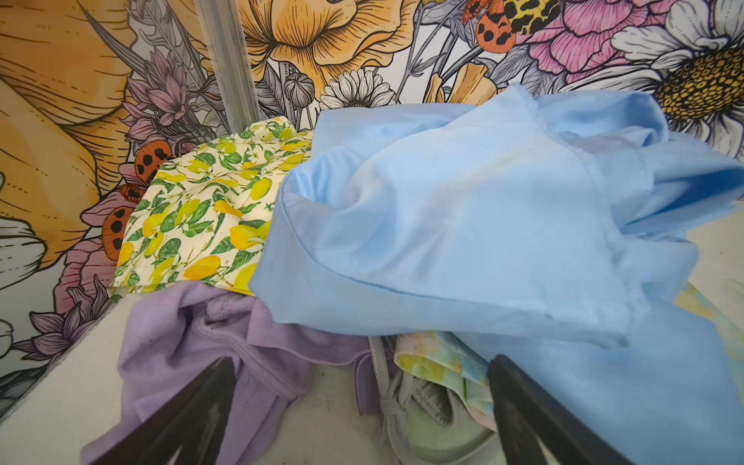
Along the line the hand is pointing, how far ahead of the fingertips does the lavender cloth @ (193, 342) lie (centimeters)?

5.5cm in the pointing direction.

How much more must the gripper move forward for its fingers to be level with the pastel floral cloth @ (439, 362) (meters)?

The pastel floral cloth @ (439, 362): 0.029m.

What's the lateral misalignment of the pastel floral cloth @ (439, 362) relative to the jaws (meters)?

Close to 0.041m to the right.

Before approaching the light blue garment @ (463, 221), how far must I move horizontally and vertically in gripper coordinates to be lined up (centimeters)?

Move the gripper 4.4cm to the right and 3.9cm up.

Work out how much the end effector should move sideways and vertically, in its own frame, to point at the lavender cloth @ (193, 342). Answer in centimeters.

The alignment correction needed for the lavender cloth @ (193, 342) in the gripper's frame is 10.5cm to the left and 4.8cm down.

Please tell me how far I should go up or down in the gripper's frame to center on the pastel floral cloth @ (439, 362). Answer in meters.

You'd move 0.033m down.

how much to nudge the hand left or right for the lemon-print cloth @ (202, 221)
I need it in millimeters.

Should be 120mm to the left.

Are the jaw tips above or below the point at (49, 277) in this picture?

The jaw tips appear below the point at (49, 277) in the picture.

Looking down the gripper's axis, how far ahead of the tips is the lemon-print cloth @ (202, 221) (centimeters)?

11.9cm more.

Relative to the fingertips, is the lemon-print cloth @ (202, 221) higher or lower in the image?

The lemon-print cloth @ (202, 221) is higher in the image.

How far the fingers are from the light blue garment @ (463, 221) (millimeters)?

Approximately 69mm.

